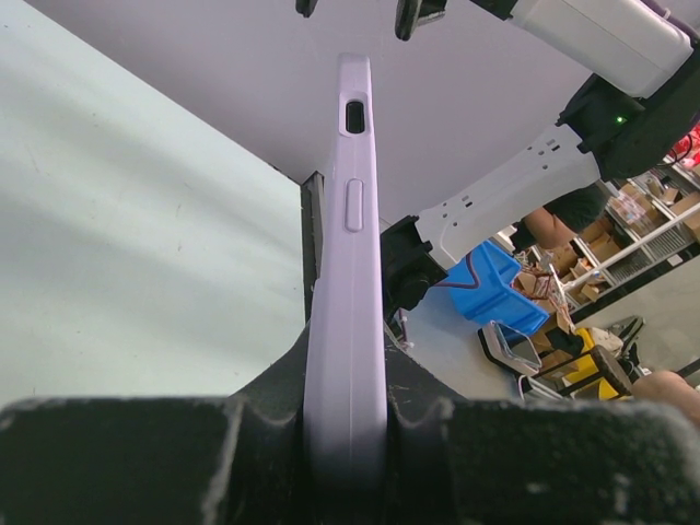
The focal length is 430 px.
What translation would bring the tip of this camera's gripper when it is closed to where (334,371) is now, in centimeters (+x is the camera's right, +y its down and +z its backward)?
(-0.1, -0.1, 8.1)

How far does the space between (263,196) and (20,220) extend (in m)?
0.32

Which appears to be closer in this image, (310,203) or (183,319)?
(183,319)

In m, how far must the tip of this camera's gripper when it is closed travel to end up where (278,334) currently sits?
0.33

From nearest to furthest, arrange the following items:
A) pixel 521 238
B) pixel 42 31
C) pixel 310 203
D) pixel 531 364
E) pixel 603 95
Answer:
pixel 603 95
pixel 42 31
pixel 310 203
pixel 531 364
pixel 521 238

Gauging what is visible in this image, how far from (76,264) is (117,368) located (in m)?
0.10

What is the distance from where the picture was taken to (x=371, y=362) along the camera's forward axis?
6.9 cm

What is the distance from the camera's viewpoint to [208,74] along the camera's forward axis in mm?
647

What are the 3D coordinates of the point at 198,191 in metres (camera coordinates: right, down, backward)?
(-0.187, -0.089, -0.512)

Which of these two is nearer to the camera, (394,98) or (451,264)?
(451,264)

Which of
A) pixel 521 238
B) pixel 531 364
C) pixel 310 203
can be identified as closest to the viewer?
pixel 310 203

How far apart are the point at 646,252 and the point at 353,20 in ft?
13.05

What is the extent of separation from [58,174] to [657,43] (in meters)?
0.53

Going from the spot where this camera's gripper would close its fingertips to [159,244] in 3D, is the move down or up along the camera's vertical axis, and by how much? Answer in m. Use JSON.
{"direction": "up", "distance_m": 0.038}

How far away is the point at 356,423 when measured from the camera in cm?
6.3

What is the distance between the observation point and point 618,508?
0.097 feet

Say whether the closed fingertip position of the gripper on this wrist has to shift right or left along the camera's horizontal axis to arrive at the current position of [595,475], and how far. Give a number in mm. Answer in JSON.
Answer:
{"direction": "right", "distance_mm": 20}

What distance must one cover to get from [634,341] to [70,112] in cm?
474.2

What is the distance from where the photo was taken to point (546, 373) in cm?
355.7

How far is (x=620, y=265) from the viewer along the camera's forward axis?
387.2 centimetres

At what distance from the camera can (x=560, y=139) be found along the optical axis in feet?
1.49

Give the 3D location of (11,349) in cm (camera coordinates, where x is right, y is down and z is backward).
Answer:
(-22.0, 5.4, -27.2)

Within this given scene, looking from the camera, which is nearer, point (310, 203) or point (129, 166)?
point (129, 166)

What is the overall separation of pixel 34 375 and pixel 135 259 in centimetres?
13.6

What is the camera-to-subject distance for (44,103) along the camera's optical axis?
0.42m

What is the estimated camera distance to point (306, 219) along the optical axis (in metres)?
0.67

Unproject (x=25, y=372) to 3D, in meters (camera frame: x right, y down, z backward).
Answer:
(-0.209, 0.068, -0.269)
